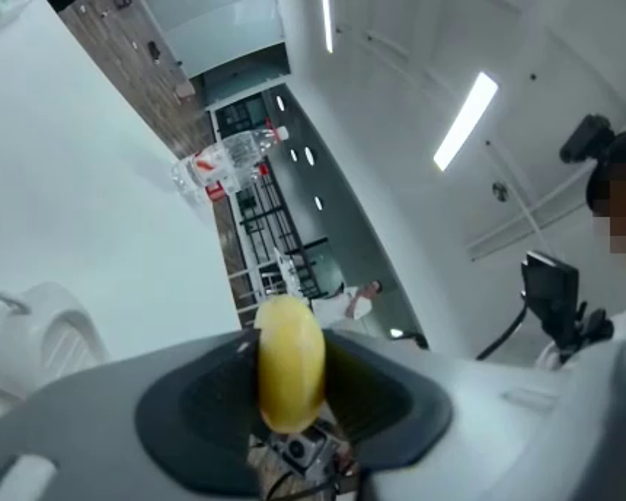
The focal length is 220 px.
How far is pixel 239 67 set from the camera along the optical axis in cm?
373.7

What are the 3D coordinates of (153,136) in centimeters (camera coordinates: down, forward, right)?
(-27.3, 40.3, -38.4)

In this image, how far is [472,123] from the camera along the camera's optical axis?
1.527 meters

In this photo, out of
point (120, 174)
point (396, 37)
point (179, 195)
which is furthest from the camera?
point (396, 37)

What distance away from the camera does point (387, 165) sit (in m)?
3.768

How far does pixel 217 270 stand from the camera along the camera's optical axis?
1.846 ft

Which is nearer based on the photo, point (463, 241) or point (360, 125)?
point (463, 241)

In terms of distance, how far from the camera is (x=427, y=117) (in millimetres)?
2851

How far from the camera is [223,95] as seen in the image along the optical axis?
3907mm

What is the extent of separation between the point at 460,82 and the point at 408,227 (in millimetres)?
2238

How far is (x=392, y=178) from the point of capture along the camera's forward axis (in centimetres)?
371.3

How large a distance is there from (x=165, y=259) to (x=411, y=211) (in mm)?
3763

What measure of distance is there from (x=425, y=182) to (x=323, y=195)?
83.79 inches

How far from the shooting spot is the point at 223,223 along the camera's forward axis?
303.4 cm

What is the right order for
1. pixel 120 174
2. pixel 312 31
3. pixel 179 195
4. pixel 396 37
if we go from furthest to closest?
pixel 312 31 → pixel 396 37 → pixel 179 195 → pixel 120 174

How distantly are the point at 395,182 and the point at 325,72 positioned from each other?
3228 millimetres

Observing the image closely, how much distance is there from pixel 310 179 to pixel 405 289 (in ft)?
9.927

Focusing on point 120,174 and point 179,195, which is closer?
point 120,174

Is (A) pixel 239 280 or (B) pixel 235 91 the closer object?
(A) pixel 239 280

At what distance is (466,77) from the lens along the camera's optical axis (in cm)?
195.2

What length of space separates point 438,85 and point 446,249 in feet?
8.028

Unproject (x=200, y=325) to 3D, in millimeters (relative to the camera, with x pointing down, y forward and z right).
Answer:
(152, 388, -215)

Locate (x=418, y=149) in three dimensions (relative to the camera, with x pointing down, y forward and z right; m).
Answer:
(-1.653, 3.351, 1.825)
